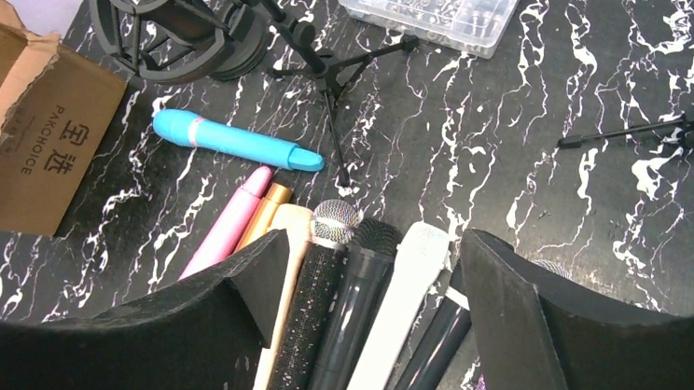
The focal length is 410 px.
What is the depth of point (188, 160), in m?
0.532
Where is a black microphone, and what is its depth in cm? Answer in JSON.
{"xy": [336, 216], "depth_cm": 40.6}
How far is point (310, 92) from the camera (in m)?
0.509
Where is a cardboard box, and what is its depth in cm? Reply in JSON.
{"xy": [53, 95], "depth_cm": 50.6}
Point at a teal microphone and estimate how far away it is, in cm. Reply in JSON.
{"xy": [182, 127], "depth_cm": 49.6}
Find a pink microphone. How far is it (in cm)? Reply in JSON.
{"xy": [217, 244], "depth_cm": 45.2}
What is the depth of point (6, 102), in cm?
43.2
